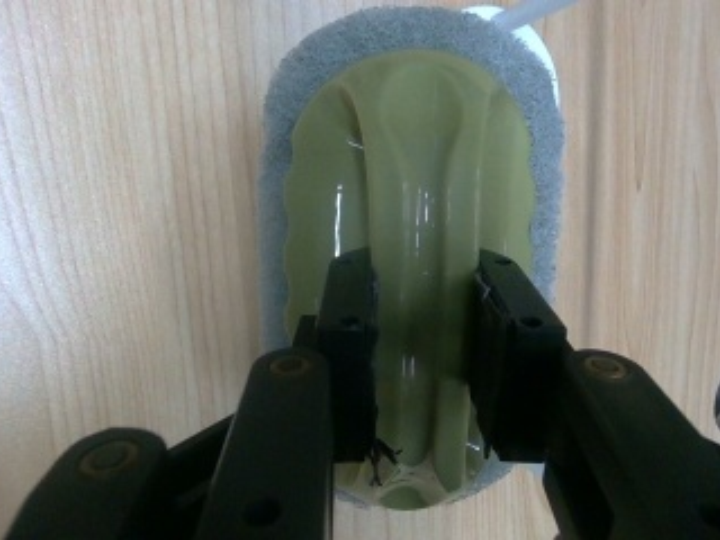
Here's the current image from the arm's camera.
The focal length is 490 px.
Distance from the sponge at (412, 203) to the spot at (327, 286) in cm? Just the number.
2.3
Report the depth value at the sponge at (412, 203). In cm, please. Just the number.
9.2
How far does the camera sit from the spot at (718, 235) in cm? Just the number.
29.0
From this vantage point, how far off is the spot at (496, 397) in cm? Just the number.
8.0
Identify whichever of the spot at (327, 286) and the spot at (147, 140) lies farther from the camera.
spot at (147, 140)
